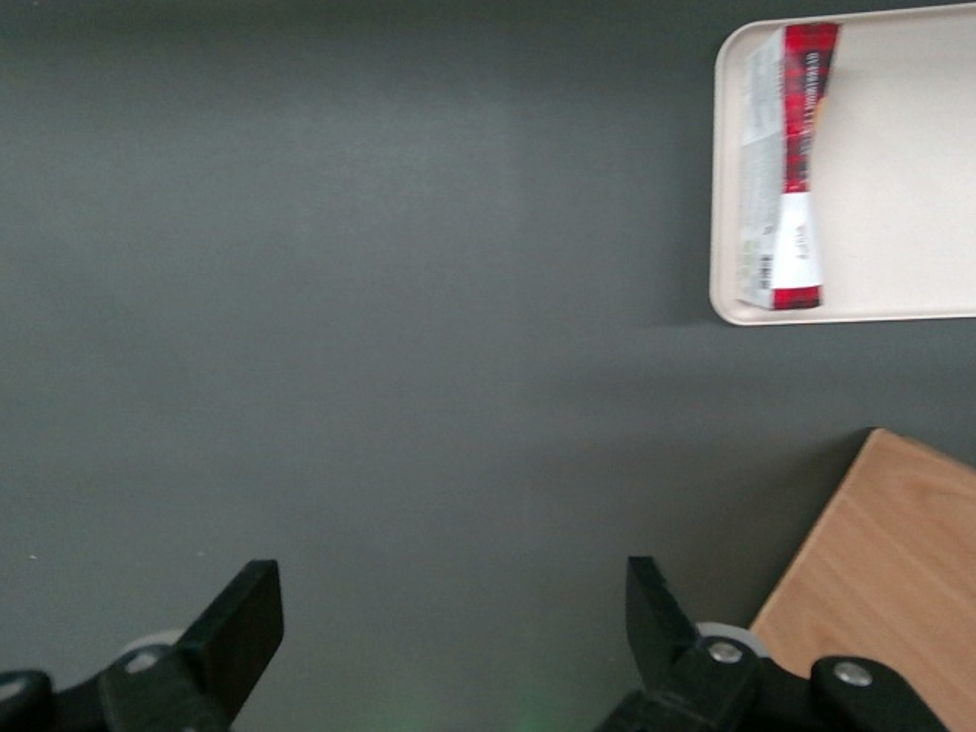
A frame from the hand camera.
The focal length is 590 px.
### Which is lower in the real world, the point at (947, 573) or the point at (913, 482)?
the point at (913, 482)

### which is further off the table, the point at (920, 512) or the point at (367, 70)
the point at (920, 512)

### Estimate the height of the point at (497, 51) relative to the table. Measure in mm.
0 millimeters

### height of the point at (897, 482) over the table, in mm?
68 millimeters

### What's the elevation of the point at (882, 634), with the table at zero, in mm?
148 millimeters

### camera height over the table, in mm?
590 millimeters

